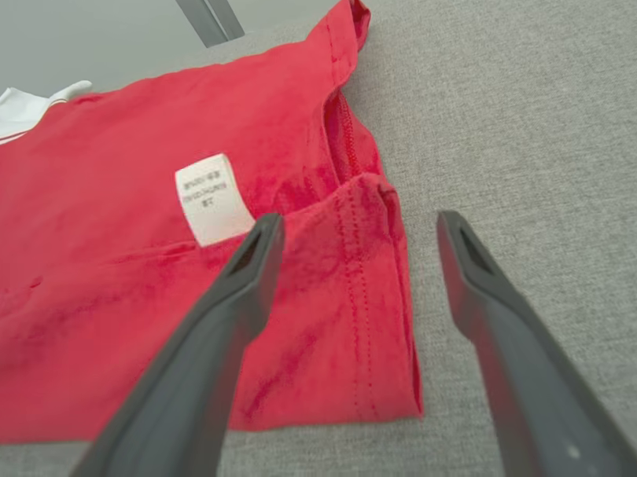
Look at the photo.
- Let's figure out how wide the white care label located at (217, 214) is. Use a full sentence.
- Measured across, the white care label located at (217, 214) comes to 0.9 inches.
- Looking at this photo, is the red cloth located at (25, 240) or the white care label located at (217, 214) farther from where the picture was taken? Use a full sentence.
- Comparing the white care label located at (217, 214) and the red cloth located at (25, 240), the more distant object is the red cloth.
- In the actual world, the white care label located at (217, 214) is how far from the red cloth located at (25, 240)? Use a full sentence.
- The white care label located at (217, 214) and the red cloth located at (25, 240) sit about 5.8 inches from each other.
